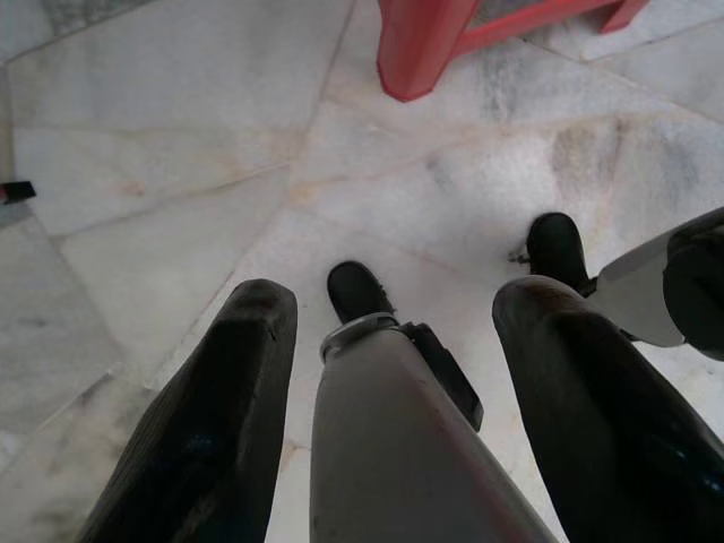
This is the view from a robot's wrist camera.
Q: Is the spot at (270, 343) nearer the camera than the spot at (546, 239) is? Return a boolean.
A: True
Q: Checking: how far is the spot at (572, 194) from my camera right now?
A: 25.0 inches.
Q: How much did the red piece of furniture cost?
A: Can't tell from the photo.
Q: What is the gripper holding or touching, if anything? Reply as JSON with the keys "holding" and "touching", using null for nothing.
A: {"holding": null, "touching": null}
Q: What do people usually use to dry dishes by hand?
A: A dish towel
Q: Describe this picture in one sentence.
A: Looking down at a pale marble-like floor, the photo shows two dark gripper fingers, grey robot-like parts with black rounded ends, and part of a red piece of furniture at the top.
